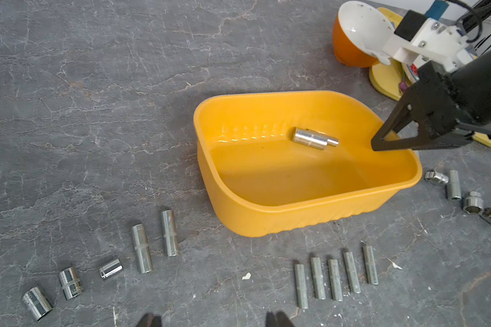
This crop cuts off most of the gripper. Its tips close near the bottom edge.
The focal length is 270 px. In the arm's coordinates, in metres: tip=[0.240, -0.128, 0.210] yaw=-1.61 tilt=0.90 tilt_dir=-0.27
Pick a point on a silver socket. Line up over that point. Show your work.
Silver socket: pixel (313, 137)
Where the gripper would land: (159, 302)
Error right in the image: about 0.199 m
Error up in the image: about 0.200 m
Image right, in the arm's axes = (cos(yaw), sin(yaw)) = (cos(-1.61), sin(-1.61)) = (-0.039, -0.999)
Image up, in the arm's axes = (-sin(yaw), cos(yaw)) = (0.999, -0.039)
Move = error right * image right + error up * image up = 0.199 * (-0.039, -0.999) + 0.200 * (0.999, -0.039) = (0.192, -0.207) m
New position = tip + move = (0.240, -0.128) + (0.192, -0.207) = (0.432, -0.335) m
Length of the move = sqrt(0.192^2 + (-0.207)^2) = 0.282 m
Lined up already (within 0.02 m)? 0.282 >= 0.02, so no
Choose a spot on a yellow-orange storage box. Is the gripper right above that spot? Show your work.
Yellow-orange storage box: pixel (288, 217)
Where the gripper would land: (159, 302)
Error right in the image: about 0.114 m
Error up in the image: about 0.074 m
Image right, in the arm's axes = (cos(yaw), sin(yaw)) = (cos(-1.61), sin(-1.61)) = (-0.039, -0.999)
Image up, in the arm's axes = (-sin(yaw), cos(yaw)) = (0.999, -0.039)
Move = error right * image right + error up * image up = 0.114 * (-0.039, -0.999) + 0.074 * (0.999, -0.039) = (0.069, -0.117) m
New position = tip + move = (0.240, -0.128) + (0.069, -0.117) = (0.309, -0.245) m
Length of the move = sqrt(0.069^2 + (-0.117)^2) = 0.136 m
Lined up (within 0.02 m)? 0.136 >= 0.02, so no
